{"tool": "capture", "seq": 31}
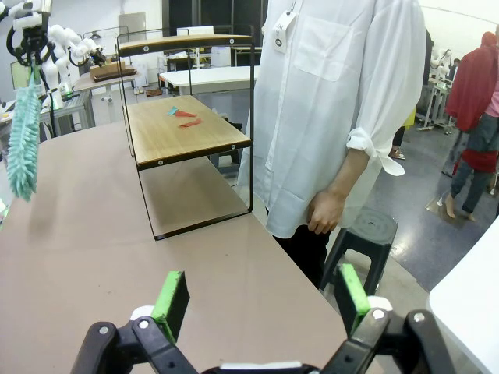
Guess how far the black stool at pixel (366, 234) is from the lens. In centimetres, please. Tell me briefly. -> Depth: 120.2 cm.
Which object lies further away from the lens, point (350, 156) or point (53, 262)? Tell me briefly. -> Point (350, 156) is further away.
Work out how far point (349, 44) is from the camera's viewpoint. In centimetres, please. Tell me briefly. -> Depth: 49.1 cm.
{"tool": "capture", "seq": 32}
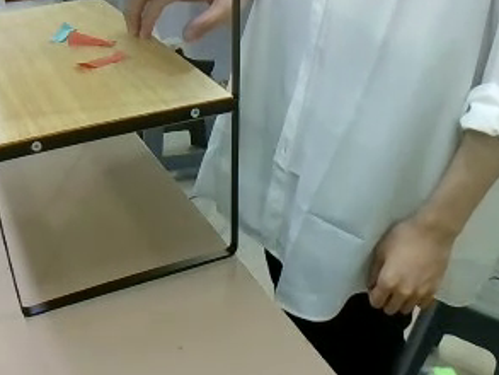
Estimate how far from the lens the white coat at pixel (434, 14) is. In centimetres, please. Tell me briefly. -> Maybe 52.3 cm.
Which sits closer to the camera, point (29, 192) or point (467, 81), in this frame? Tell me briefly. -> Point (467, 81), I think.
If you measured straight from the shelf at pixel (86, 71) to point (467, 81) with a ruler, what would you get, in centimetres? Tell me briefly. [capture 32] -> Roughly 35.7 cm.
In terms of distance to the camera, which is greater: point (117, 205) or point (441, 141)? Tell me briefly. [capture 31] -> Point (441, 141) is the farther one.
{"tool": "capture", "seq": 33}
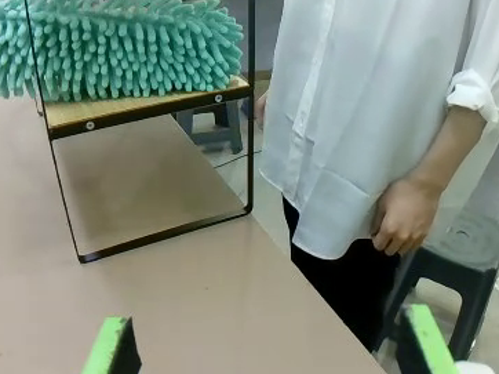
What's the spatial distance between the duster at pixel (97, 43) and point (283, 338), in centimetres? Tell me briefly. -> The distance is about 32.1 cm.
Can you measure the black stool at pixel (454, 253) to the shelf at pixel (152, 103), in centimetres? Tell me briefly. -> Looks like 100.5 cm.
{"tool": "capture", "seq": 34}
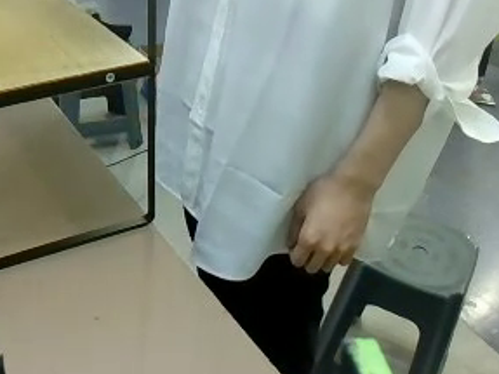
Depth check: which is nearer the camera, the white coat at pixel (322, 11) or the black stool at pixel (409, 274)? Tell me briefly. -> The white coat is closest.
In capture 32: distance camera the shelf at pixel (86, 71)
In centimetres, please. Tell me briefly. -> Close to 55.1 cm.
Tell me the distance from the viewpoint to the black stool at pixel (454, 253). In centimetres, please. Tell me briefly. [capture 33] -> Maybe 120.5 cm.
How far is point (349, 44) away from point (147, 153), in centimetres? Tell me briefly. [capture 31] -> Roughly 44.9 cm.
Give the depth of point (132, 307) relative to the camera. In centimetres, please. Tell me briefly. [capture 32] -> Approximately 51.5 cm.
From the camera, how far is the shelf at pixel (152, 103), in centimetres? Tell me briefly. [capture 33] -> Roughly 45.7 cm.
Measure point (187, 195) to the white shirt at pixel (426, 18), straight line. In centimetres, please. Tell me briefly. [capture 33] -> Estimated: 35.3 cm.
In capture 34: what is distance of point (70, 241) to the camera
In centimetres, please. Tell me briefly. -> It's 54.1 cm away.
